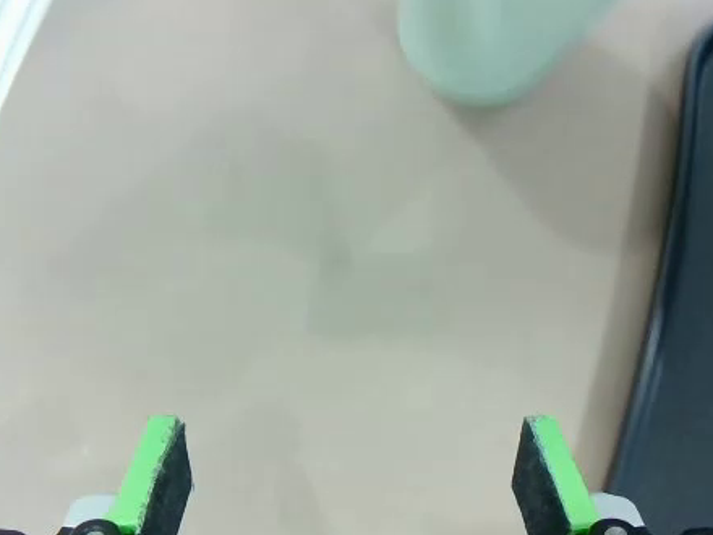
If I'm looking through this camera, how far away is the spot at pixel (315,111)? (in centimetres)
23.7
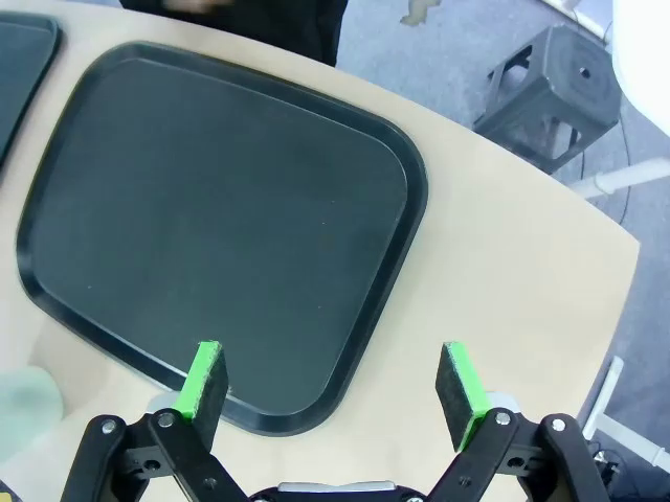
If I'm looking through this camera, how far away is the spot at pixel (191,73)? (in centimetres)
28.9
